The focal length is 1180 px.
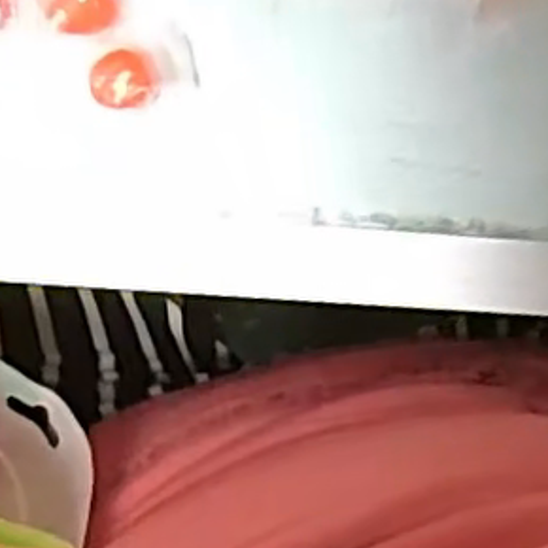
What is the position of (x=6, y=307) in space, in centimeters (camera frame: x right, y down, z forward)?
(-10.8, 1.3, 49.2)

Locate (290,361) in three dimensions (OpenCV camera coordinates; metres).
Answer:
(0.006, 0.031, 0.430)

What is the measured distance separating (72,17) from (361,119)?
9.7 cm

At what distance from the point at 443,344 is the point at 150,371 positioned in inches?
5.33

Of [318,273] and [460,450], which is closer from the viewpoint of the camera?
[460,450]

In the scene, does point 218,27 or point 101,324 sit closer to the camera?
point 218,27

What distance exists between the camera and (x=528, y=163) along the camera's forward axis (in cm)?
38.4

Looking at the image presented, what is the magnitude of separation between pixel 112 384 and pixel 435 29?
20.6 centimetres

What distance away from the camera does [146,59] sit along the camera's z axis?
1.222 ft

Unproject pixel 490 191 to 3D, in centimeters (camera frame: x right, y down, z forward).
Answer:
(7.2, -2.7, 38.5)

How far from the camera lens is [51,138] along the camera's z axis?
1.230 ft

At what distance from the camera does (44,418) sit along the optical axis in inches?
15.87

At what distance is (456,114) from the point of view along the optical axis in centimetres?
38.3

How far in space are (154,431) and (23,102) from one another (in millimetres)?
120

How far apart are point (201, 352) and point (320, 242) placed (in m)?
0.169

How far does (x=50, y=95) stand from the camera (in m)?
0.376

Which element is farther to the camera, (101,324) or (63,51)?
(101,324)

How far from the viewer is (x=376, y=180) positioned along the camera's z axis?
38.4 cm

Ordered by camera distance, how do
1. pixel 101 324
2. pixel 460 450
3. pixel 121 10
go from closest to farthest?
pixel 460 450 → pixel 121 10 → pixel 101 324

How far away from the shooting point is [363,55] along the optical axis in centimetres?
38.0

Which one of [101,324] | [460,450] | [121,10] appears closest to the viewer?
[460,450]

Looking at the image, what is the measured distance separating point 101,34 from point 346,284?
0.113 m

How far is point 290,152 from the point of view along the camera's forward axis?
0.382m
